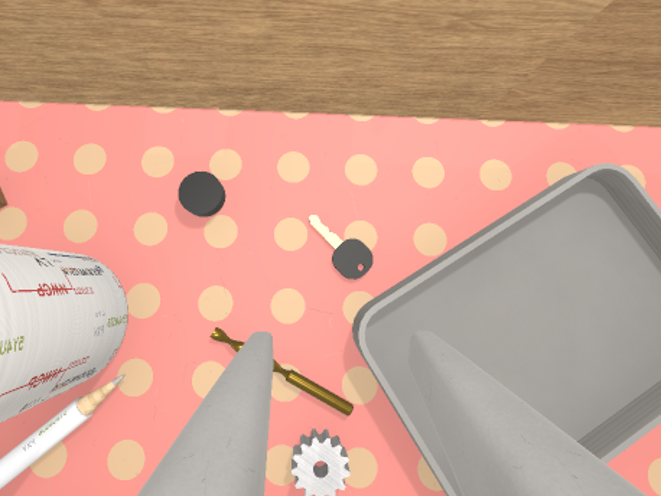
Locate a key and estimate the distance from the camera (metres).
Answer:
(345, 253), 0.221 metres

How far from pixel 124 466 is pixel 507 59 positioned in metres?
0.889

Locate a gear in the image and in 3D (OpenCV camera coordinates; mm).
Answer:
[324,473], at (-5, 116, 205)

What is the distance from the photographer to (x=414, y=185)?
23.2cm

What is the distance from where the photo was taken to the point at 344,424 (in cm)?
21.7

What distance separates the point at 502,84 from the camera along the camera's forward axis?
858 millimetres

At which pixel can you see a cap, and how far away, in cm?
(201, 193), 20.6 cm

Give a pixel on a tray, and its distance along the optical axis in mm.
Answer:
(565, 317), 232 mm

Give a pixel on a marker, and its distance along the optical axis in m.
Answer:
[23,454], 0.186 m

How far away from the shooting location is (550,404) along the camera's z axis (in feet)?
0.744

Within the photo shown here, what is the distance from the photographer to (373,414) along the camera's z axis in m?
0.219

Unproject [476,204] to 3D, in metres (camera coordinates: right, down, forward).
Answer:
(0.088, -0.029, 0.235)

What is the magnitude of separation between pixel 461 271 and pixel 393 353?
62mm

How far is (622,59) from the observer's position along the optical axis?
1338mm

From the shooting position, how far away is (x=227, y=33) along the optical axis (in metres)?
0.657

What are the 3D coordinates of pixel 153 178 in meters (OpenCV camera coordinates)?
(-0.109, -0.044, 0.215)

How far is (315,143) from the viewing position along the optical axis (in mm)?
228

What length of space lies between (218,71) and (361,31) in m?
0.335
